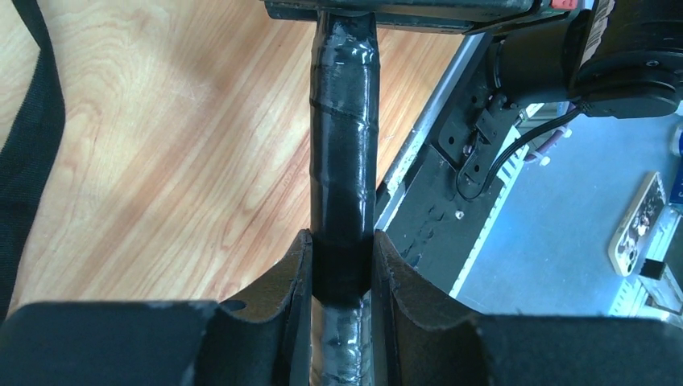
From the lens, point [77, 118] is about 160 mm away.
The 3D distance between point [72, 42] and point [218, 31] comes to 65 mm.
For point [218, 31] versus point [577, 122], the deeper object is point [577, 122].
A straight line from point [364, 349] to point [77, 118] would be 165 mm long.
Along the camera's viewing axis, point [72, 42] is 154 mm out.
